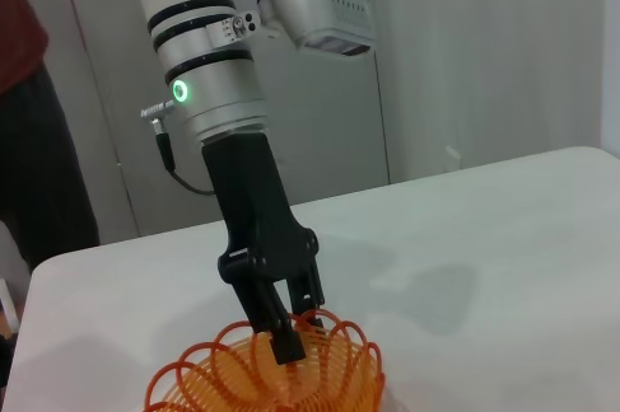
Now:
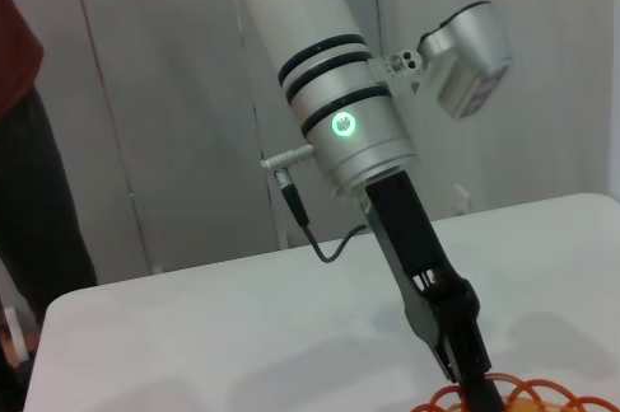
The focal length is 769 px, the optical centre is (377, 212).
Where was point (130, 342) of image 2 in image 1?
[117, 303]
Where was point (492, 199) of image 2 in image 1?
[482, 157]
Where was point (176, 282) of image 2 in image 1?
[163, 244]
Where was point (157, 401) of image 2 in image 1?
[145, 360]
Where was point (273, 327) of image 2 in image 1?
hidden
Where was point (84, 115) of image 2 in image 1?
[67, 82]
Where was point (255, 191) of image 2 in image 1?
hidden
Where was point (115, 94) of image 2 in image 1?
[98, 60]
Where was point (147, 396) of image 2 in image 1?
[135, 355]
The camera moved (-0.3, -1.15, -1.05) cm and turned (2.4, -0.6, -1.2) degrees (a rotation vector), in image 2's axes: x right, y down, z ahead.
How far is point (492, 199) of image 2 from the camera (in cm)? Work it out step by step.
Same point in image 1: (482, 157)
Lens distortion: small
With the camera's turn undone = (482, 157) rotated by (-2.4, 0.6, 1.2) degrees = (491, 192)
Shift in y = 192 - 199 = -7 px, too small to triangulate
Estimated depth ~ 134.0 cm
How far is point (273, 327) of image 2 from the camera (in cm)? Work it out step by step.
Same point in image 1: hidden, so can't triangulate
Estimated depth ~ 66.0 cm
